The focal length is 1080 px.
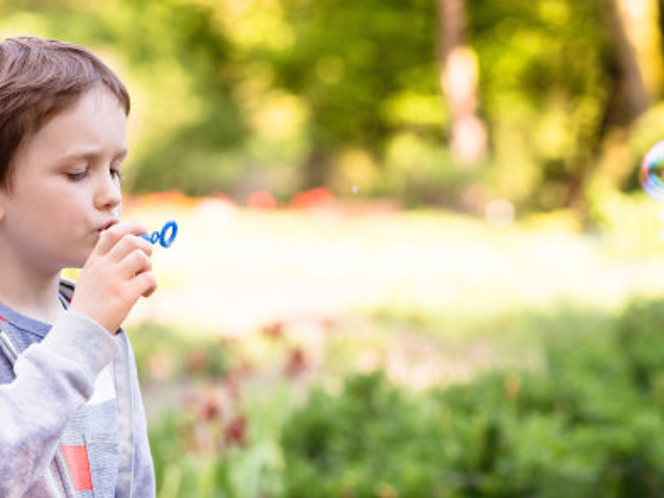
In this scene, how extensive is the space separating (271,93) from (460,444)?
26.6 meters

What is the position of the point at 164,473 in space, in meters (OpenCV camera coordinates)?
(-0.55, 0.74, 3.55)

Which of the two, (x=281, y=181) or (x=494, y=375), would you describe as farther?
(x=281, y=181)

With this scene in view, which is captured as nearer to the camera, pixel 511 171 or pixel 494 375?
pixel 494 375

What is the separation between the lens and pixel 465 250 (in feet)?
44.5

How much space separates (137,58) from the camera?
1067 inches

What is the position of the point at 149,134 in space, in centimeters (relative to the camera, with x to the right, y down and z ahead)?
(-429, -271, 2527)

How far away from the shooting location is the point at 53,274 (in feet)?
5.01

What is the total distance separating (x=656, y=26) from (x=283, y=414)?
22.6 metres

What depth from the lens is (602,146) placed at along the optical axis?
27.6 metres

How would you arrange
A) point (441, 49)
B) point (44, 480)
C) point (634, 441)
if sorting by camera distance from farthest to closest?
point (441, 49)
point (634, 441)
point (44, 480)

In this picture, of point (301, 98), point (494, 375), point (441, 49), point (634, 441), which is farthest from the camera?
point (301, 98)

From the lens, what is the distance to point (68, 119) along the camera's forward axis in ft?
4.65

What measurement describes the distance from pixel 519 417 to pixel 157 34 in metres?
24.2

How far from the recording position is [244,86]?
30.2m

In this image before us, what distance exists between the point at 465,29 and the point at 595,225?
11.0 m

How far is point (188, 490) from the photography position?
11.8ft

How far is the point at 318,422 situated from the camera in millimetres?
4203

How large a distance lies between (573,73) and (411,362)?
896 inches

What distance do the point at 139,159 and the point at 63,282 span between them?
24253 millimetres

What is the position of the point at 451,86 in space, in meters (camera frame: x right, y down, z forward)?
(2.55, -3.46, 23.33)

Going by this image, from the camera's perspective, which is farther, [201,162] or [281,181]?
[281,181]

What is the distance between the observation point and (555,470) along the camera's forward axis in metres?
3.63
